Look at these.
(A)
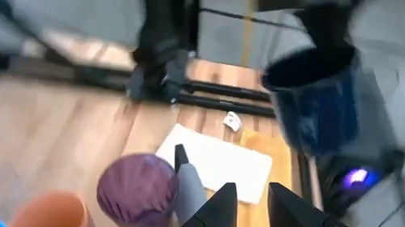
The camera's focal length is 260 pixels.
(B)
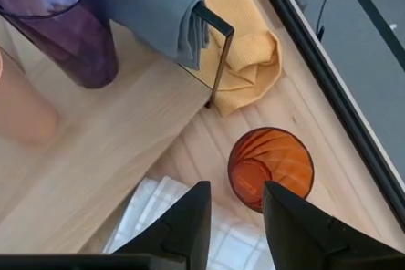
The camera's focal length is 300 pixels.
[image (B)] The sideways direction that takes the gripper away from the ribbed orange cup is left.
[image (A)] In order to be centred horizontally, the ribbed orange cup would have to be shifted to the right.
